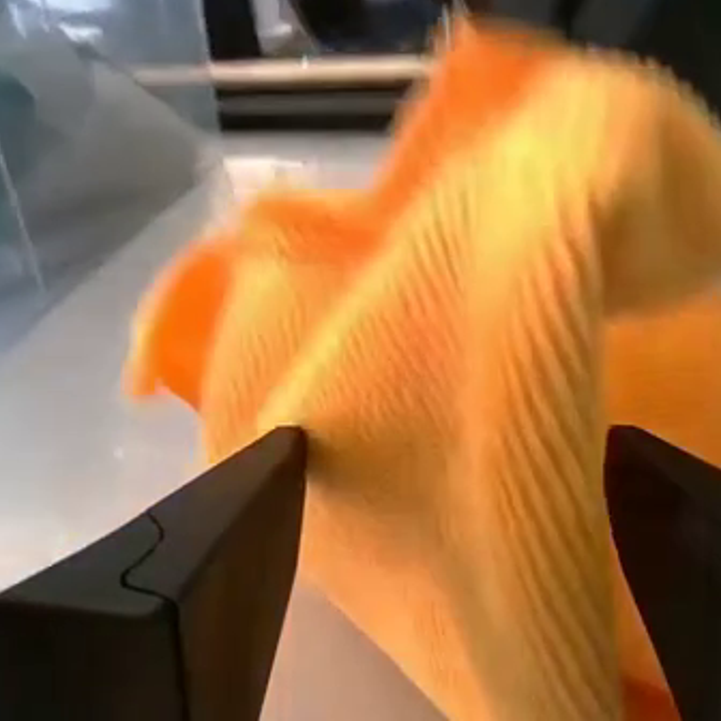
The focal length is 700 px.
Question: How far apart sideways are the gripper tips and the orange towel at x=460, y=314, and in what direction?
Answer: Left by 0.1 inches

